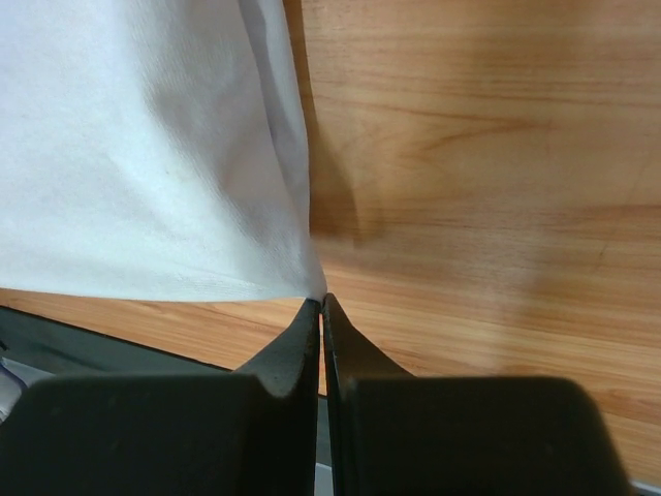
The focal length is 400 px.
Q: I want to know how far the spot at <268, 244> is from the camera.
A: ~14 cm
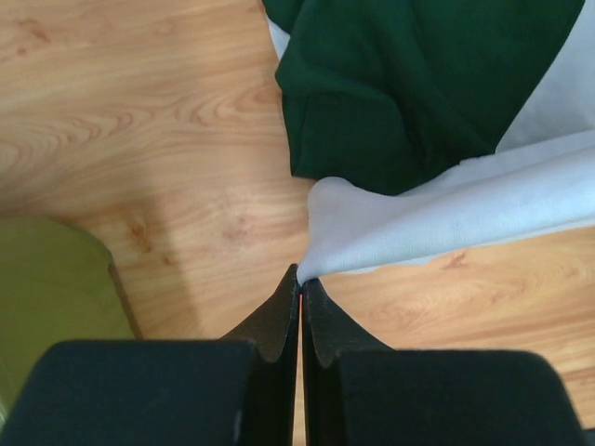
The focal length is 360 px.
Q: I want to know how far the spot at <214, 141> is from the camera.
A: ~30 cm
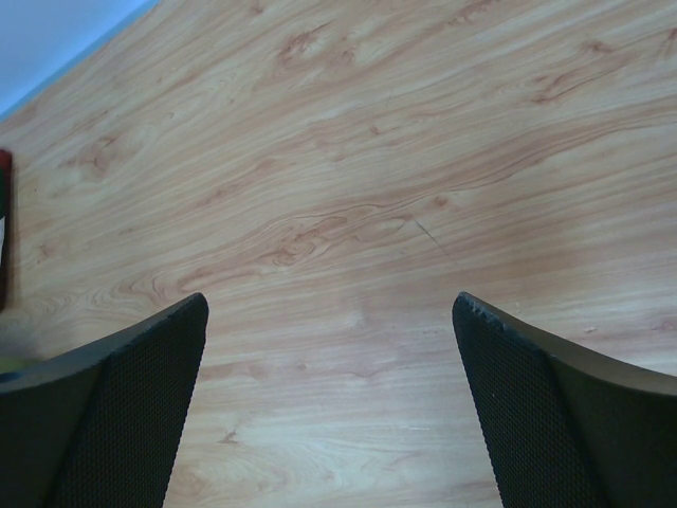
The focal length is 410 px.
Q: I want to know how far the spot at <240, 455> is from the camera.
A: ~38 cm
